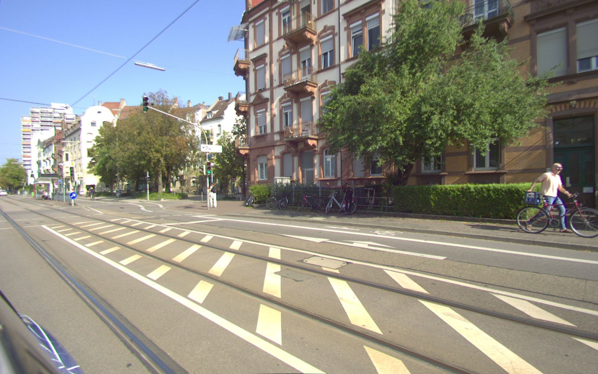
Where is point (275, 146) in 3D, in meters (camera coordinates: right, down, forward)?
(-1.53, -3.04, 24.89)

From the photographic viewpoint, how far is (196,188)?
214 ft

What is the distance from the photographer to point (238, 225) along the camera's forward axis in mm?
12127

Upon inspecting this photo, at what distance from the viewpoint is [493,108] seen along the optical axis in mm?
9910

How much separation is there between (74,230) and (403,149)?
12.6 meters

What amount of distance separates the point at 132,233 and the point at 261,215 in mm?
6380

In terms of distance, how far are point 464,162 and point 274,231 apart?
10.6 m

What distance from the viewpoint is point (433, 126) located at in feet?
32.4

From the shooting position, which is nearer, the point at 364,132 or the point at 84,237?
the point at 84,237

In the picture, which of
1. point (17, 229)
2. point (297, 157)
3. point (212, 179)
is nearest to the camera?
point (17, 229)

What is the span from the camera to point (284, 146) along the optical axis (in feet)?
79.3

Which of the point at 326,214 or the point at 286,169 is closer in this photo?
the point at 326,214

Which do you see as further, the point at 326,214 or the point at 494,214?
the point at 326,214

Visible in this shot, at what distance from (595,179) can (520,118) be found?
5.26 m

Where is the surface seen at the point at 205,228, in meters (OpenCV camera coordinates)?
(-3.25, 1.52, 11.36)

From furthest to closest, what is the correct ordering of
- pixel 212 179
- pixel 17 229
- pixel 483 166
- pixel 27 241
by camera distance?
pixel 212 179 → pixel 483 166 → pixel 17 229 → pixel 27 241

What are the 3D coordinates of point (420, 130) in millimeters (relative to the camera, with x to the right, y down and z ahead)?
(4337, -1842, 10680)

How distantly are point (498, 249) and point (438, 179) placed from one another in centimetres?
981

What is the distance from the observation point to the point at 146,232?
10.8 m

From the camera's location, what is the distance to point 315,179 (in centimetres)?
2190

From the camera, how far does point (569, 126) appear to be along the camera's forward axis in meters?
16.5

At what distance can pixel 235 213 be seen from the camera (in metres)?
17.4

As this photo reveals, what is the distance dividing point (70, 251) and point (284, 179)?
1566 cm
